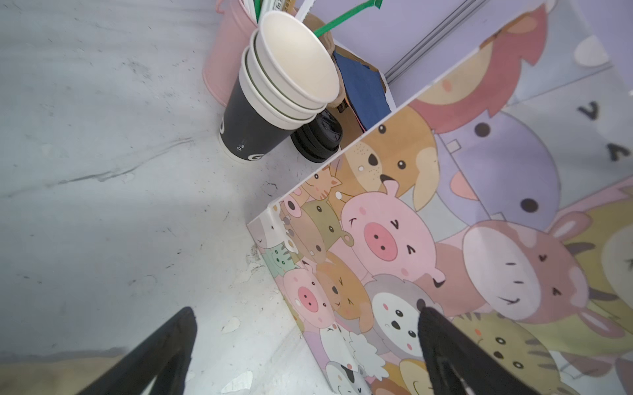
Would point [309, 135] be farther from the viewpoint than point [120, 126]? Answer: yes
Distance from camera: which is greater, point [561, 71] or point [456, 49]? Answer: point [456, 49]
Range to point [335, 93]? Answer: ~218 millimeters
Let me know the depth of point [275, 141]. Answer: ~246 millimeters
Kindly provide the distance between point [309, 135] and point [335, 93]. Answer: ~132 millimeters
Point [123, 73] — depth? Answer: ~236 millimeters
